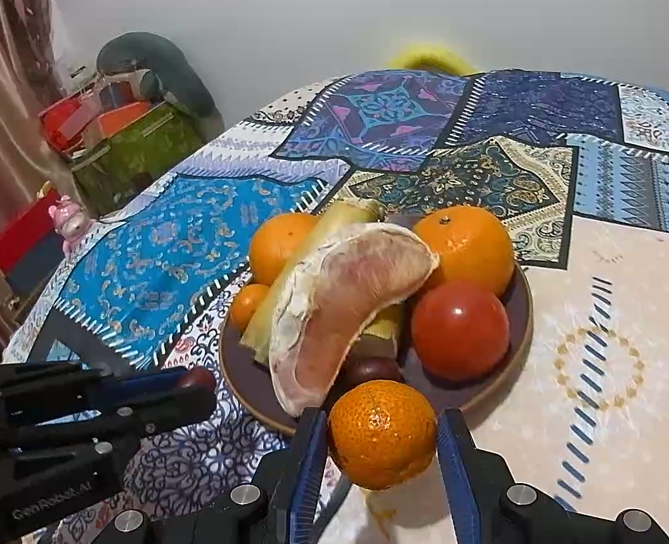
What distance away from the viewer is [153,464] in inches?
8.08

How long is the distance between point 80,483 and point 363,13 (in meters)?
1.371

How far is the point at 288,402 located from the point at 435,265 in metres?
0.099

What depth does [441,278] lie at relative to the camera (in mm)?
201

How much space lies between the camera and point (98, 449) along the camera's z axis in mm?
108

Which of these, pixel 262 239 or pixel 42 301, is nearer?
pixel 262 239

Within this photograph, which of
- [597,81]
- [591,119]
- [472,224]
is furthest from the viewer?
[597,81]

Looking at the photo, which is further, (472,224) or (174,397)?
(472,224)

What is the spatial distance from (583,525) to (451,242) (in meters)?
0.162

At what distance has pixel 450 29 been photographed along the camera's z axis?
1.035 metres

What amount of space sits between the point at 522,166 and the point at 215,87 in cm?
147.3

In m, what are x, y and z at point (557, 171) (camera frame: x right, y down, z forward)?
(0.201, -0.100, 0.314)

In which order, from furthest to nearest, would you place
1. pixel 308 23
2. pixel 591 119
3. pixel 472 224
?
pixel 308 23 → pixel 591 119 → pixel 472 224

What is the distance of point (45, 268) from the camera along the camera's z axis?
86.8cm

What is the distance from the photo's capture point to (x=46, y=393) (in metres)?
0.147

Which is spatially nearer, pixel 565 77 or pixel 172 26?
pixel 565 77

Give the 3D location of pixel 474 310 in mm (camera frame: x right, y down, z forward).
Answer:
(63, 17, 169)

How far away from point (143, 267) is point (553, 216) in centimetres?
37.5

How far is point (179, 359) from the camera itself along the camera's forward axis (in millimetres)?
265

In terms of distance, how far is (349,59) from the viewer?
1226 mm

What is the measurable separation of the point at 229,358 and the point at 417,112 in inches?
15.95

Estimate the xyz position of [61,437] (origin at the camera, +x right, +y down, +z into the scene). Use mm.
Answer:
(-102, 54, 108)

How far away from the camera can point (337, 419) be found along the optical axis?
0.379 ft
